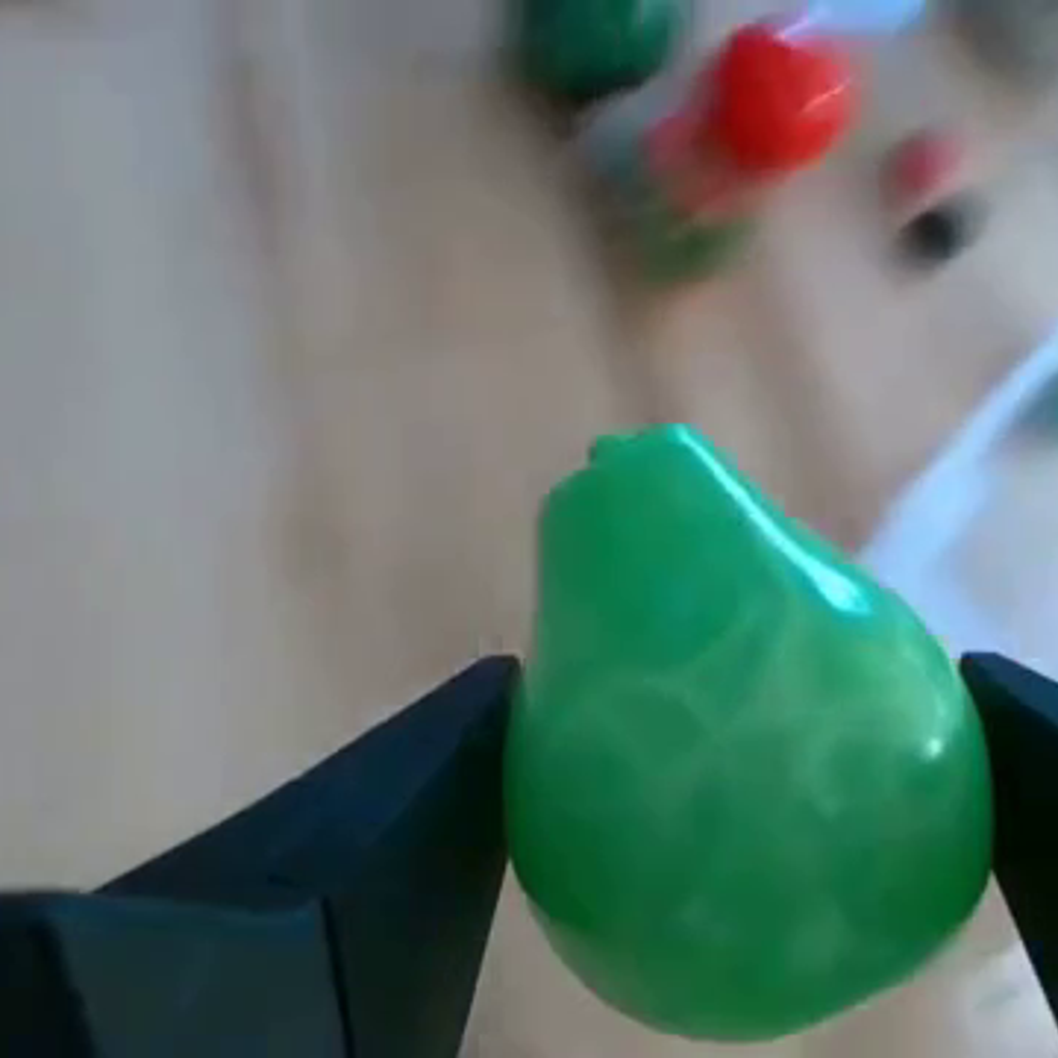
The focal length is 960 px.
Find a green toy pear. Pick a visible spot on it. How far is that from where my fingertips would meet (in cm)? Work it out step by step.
Where the fingertips would meet: at (745, 696), depth: about 10.9 cm
Green toy pear: at (750, 765), depth: about 7.9 cm
Ahead = object depth - fingertip depth = 7.9 - 10.9 = -3.0 cm
Right of the fingertips: about -0.2 cm
Down from the fingertips: about 0.1 cm
Total distance = sqrt(ahead^2 + right^2 + down^2) = sqrt((-3.0)^2 + (-0.2)^2 + 0.1^2) = 3.0 cm
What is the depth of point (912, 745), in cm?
8.1
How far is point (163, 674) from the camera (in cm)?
20.4
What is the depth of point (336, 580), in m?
0.230
